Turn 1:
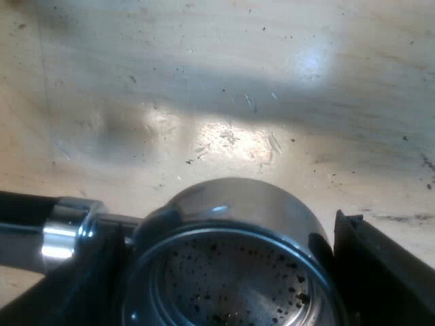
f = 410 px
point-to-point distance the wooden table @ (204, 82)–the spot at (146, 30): 4 centimeters
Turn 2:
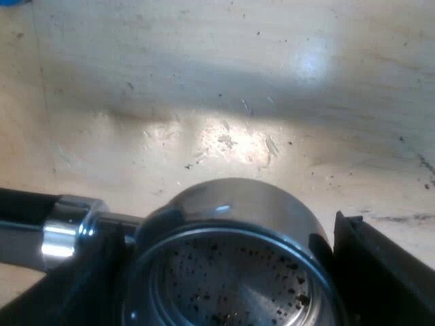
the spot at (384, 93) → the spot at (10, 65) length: 22 centimeters
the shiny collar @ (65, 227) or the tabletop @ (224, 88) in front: The shiny collar
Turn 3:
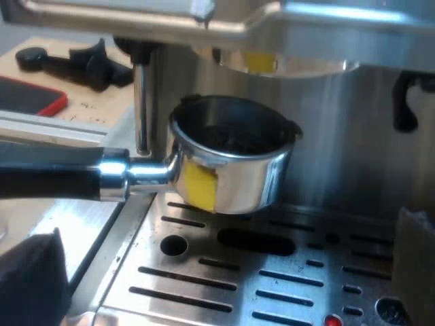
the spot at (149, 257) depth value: 29 centimeters
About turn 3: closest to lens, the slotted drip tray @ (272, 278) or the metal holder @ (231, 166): The metal holder
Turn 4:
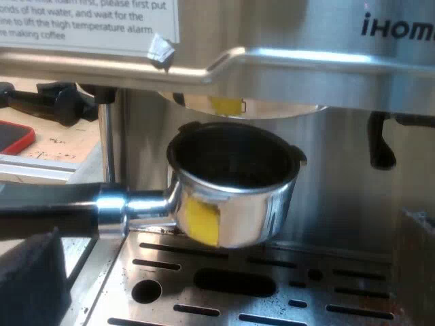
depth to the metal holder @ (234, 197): 18 centimeters
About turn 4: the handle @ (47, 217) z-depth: 19 centimeters
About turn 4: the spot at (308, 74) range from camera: 13 centimeters
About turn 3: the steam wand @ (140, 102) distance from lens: 29 centimeters
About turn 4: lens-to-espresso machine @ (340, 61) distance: 12 centimeters
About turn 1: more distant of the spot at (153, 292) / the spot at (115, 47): The spot at (115, 47)
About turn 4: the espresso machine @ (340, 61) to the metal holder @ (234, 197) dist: 8 centimeters
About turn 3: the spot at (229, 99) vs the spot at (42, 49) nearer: The spot at (229, 99)
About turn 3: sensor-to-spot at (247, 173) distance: 20 centimeters
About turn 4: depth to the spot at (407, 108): 13 centimeters
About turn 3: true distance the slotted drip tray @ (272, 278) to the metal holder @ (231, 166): 11 centimeters
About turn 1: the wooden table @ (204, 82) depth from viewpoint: 22 centimeters
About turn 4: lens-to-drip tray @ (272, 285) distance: 29 centimeters
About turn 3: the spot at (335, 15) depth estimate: 13 centimeters
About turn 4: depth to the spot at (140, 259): 30 centimeters
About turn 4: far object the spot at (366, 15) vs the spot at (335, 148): The spot at (335, 148)
